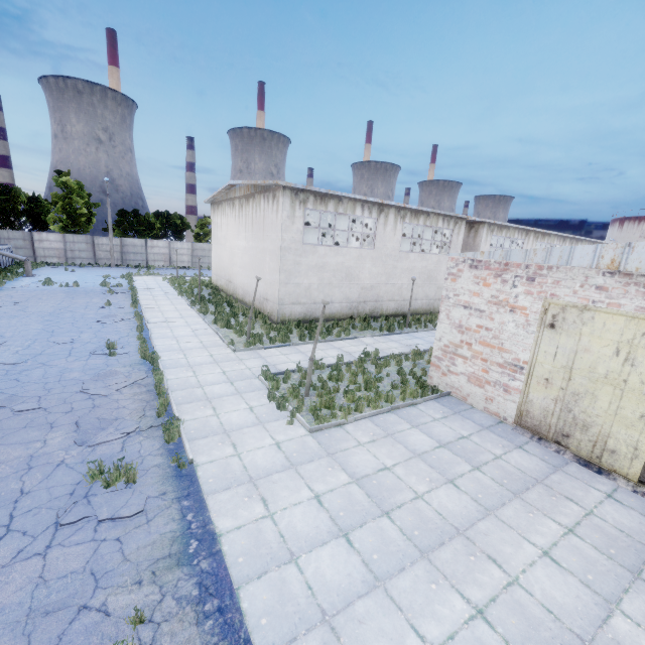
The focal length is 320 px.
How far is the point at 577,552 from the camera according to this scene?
19.2 ft

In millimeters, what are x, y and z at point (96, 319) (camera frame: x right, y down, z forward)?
(-12277, -137, 17500)

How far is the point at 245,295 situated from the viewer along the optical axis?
2423cm

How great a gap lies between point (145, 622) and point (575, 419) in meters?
10.2

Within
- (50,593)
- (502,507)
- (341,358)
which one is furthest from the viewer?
(341,358)

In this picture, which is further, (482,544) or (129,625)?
(482,544)

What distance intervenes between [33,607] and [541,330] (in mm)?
11859

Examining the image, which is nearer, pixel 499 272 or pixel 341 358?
pixel 499 272

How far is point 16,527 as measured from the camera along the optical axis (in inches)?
215

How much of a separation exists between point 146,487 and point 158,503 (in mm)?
576

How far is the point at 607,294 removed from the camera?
7.95 m

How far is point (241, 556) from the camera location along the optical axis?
528 centimetres

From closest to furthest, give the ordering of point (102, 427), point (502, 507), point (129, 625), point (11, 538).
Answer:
point (129, 625)
point (11, 538)
point (502, 507)
point (102, 427)

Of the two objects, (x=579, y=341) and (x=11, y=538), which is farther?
(x=579, y=341)

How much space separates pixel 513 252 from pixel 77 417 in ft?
43.1

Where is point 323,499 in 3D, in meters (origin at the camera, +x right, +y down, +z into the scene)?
(0.01, 3.62, 6.61)

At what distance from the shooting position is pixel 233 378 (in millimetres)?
11875

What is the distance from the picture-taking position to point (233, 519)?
596 cm

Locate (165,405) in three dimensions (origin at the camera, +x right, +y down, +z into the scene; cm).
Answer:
(-456, 242, 939)

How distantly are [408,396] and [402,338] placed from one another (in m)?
8.05

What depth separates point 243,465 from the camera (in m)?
7.41

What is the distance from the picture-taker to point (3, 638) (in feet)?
13.2

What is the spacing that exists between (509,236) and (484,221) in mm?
4687
